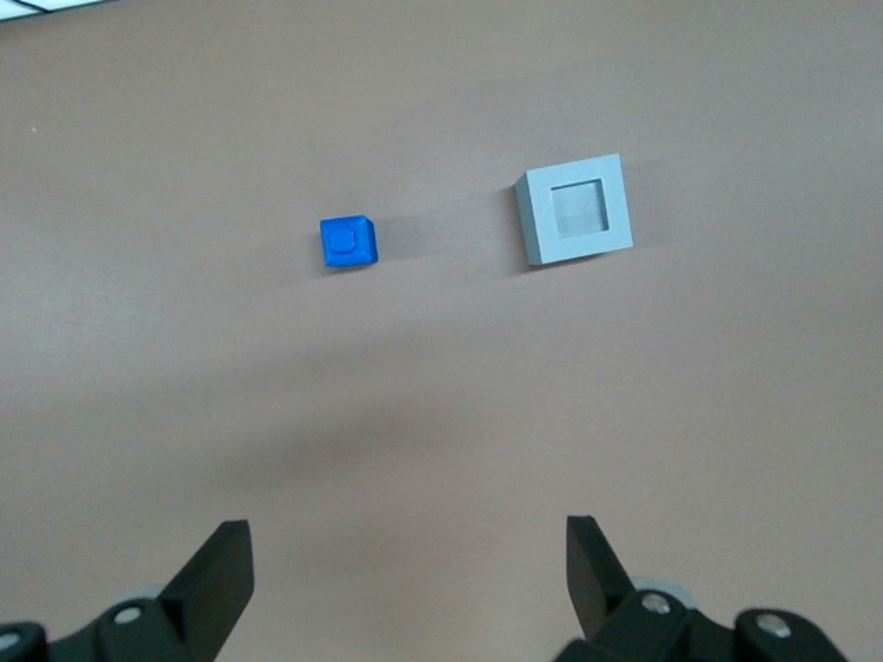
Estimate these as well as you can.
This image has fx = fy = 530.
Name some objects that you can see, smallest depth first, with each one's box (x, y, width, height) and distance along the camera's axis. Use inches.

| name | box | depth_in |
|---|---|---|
| blue cube | [320, 215, 58, 53] | 20.0 |
| light blue square block | [515, 154, 118, 111] | 20.4 |

